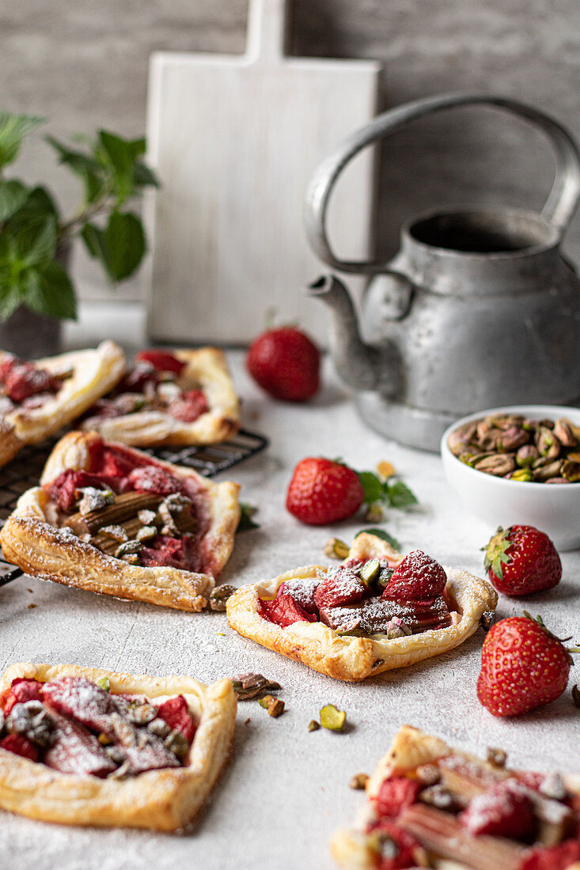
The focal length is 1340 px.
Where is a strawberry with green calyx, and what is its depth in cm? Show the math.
Location: (521, 560)
Edges: (482, 548), (561, 573)
Size in the image = sqrt((561 - 482)^2 + (573 - 548)^2) = 83 px
Real size: about 3.4 cm
Distance from the camera = focal length * real size / size in the image = 1340 * 3.4 / 83 = 54.9 cm
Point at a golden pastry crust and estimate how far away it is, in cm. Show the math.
Location: (358, 650)
Edges: (235, 629), (494, 608)
Size in the image = sqrt((494 - 235)^2 + (629 - 608)^2) = 260 px
Real size: about 10.1 cm
Distance from the camera = focal length * real size / size in the image = 1340 * 10.1 / 260 = 52.1 cm
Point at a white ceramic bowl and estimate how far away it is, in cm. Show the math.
Location: (517, 493)
Edges: (448, 429), (578, 537)
Size in the image = sqrt((578 - 448)^2 + (537 - 429)^2) = 169 px
Real size: about 7.4 cm
Distance from the camera = focal length * real size / size in the image = 1340 * 7.4 / 169 = 58.7 cm
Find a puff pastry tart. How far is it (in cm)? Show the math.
Location: (363, 610)
Edges: (230, 621), (496, 600)
Size in the image = sqrt((496 - 230)^2 + (621 - 600)^2) = 267 px
Real size: about 10.6 cm
Distance from the camera = focal length * real size / size in the image = 1340 * 10.6 / 267 = 53.2 cm
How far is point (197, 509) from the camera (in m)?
0.600
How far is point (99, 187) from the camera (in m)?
0.744
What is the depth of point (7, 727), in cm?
46.5
